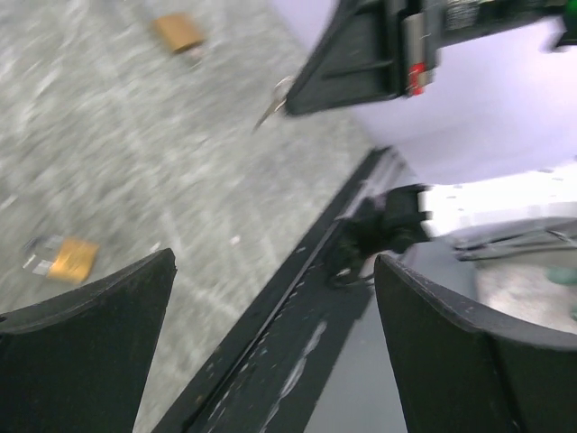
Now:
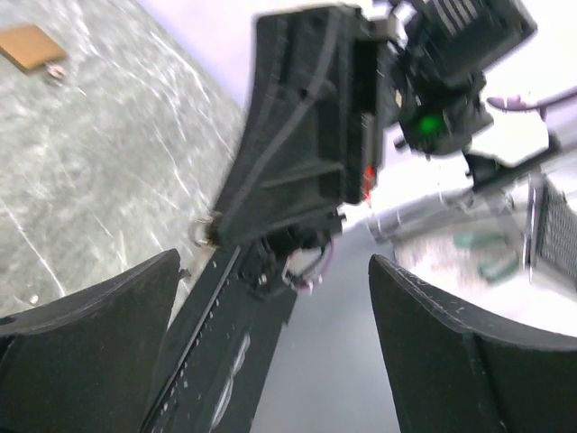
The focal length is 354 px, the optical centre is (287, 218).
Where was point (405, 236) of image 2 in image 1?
[489, 258]
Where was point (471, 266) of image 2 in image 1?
[563, 305]
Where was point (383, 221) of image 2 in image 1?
[471, 242]
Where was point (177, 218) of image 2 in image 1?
[275, 199]
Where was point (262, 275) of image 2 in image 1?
[344, 268]
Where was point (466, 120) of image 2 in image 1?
moved
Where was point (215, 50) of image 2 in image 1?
hidden
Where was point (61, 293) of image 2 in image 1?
[176, 245]
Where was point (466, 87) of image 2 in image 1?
moved
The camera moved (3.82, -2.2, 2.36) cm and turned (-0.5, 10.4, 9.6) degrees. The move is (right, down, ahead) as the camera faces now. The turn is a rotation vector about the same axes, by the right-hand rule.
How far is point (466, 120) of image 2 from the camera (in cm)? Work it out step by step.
In image 1: it moved, so can't triangulate
Estimated depth ≈ 27.3 cm
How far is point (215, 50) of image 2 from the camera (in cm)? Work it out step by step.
In image 1: hidden, so can't triangulate
Estimated depth ≈ 71.6 cm
